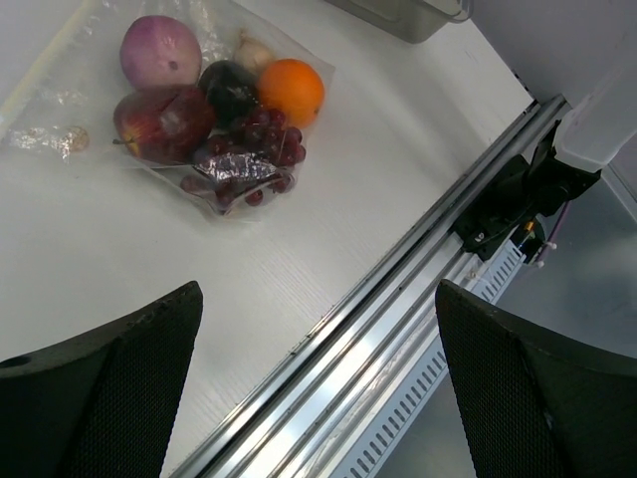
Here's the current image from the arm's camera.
Query: Could you estimate how far the surface at <503, 438> is from the camera?
Options: 35 mm | 96 mm | 21 mm | 58 mm
Result: 96 mm
Query: Could you estimate how far the surface at <18, 118> is from the camera?
Options: 103 mm | 236 mm | 357 mm | 156 mm
Result: 357 mm
Query: Could you estimate how far the surface at <118, 58> is from the camera?
Options: 210 mm | 409 mm | 795 mm | 108 mm
Result: 409 mm
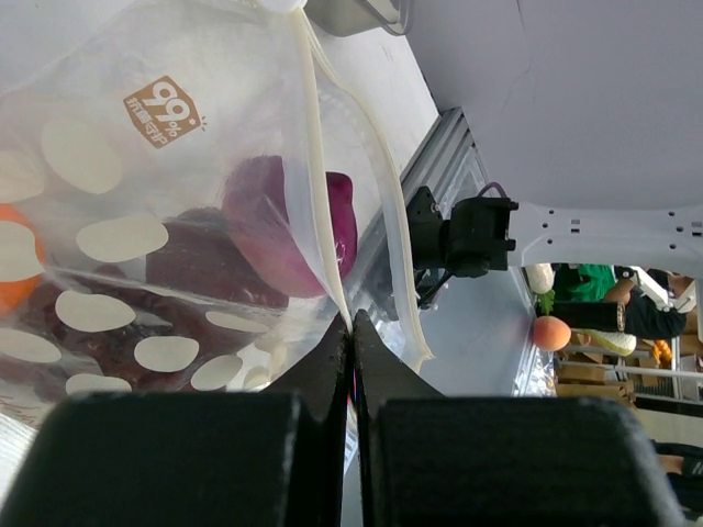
Query: Could you estimate how far the surface at <565, 363> is from the camera?
Options: 2076 mm | 4269 mm
Result: 4269 mm
Query: Could you estimate how far the surface at <375, 233> is from the camera?
Options: 533 mm | 963 mm | 295 mm
Result: 533 mm
Query: Could you estimate how far the surface at <360, 299> is from the camera?
Options: 506 mm | 293 mm
Result: 506 mm
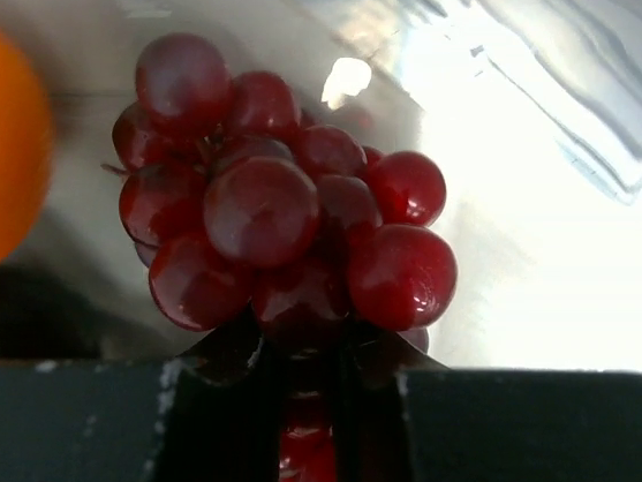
Query: Could you estimate how far the surface at <503, 264> is from the camera?
Options: 99 mm | 58 mm | 169 mm | 34 mm
Result: 169 mm
Query: Could you estimate how far the surface at <372, 59> is from the camera?
Options: 134 mm | 205 mm
Result: 134 mm
Query: Could you estimate how far the surface at <414, 112> is from the camera?
Options: 603 mm | 292 mm | 69 mm | 142 mm
Result: 142 mm
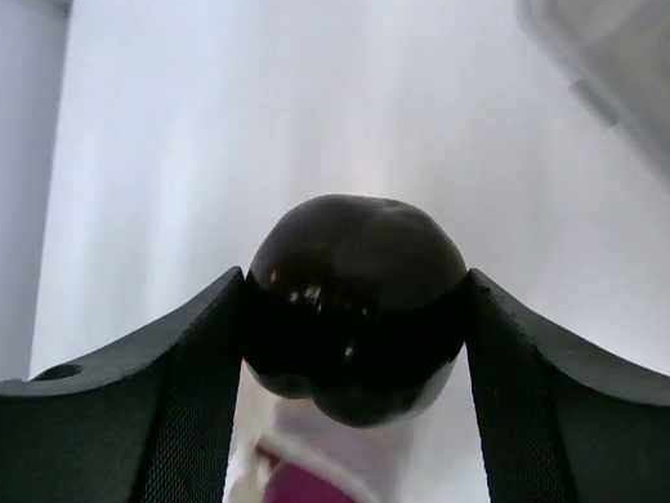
Query: Could you estimate how far the surface at <419, 120> is from the camera?
Options: 448 mm | 1488 mm | 2712 mm | 817 mm
Result: 448 mm
Query: Could you estimate how far the surface at <617, 34> is from the camera?
Options: 657 mm | 362 mm
Result: 362 mm
Query: Could you estimate how far the surface at <232, 320> is from the camera?
Options: 144 mm | 301 mm | 629 mm | 69 mm
Result: 144 mm
